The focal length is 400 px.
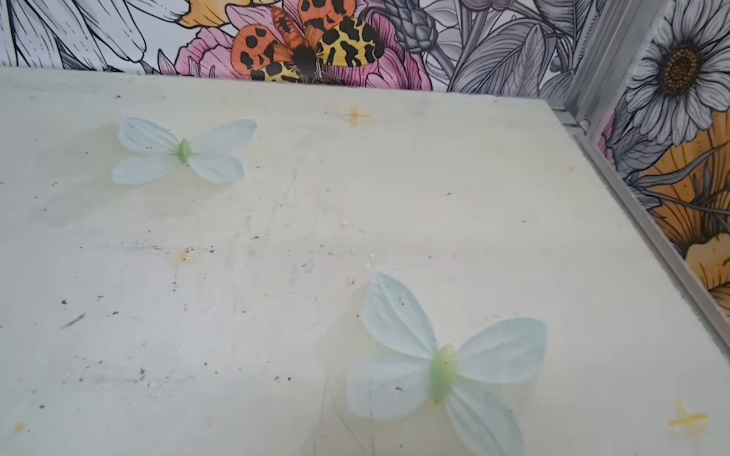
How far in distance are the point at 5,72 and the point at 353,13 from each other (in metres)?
0.314

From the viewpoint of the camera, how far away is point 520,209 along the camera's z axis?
0.293 meters

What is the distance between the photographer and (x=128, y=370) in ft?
0.606

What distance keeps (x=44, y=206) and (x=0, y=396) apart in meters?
0.125

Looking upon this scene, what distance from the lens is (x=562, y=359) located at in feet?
0.678

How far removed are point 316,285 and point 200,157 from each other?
0.481 ft

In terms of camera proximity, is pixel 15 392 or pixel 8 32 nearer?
pixel 15 392

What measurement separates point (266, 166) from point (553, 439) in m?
0.246

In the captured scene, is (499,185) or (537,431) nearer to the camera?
(537,431)

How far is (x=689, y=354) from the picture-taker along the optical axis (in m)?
0.214

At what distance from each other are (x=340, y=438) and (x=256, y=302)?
8.3 centimetres

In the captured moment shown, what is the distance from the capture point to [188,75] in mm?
429

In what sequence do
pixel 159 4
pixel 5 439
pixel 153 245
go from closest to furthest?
pixel 5 439 → pixel 153 245 → pixel 159 4

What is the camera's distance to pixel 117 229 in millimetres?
247

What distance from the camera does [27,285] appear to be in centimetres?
21.4

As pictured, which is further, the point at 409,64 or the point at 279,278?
the point at 409,64

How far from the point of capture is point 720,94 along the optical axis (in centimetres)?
31.5

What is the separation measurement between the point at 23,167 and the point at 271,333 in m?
0.219

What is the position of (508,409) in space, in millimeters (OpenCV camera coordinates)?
(70, 83, 185)

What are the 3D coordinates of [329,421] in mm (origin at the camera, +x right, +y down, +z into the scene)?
(-16, 83, 175)

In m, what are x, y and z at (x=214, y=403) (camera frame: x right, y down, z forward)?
(-0.068, 0.075, 0.177)

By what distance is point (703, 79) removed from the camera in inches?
13.01

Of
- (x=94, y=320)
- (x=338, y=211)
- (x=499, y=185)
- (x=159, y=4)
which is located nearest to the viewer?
(x=94, y=320)
